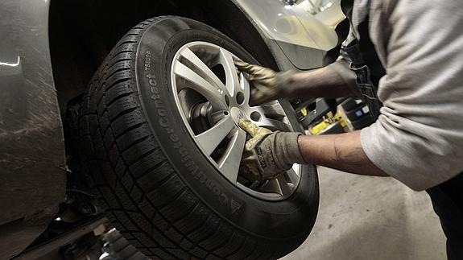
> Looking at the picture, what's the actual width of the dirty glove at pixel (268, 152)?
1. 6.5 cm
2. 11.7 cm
2.
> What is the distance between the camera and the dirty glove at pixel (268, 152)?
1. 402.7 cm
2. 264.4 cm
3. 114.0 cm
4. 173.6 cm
3.
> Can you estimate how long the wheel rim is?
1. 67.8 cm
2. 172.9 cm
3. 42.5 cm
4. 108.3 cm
3.
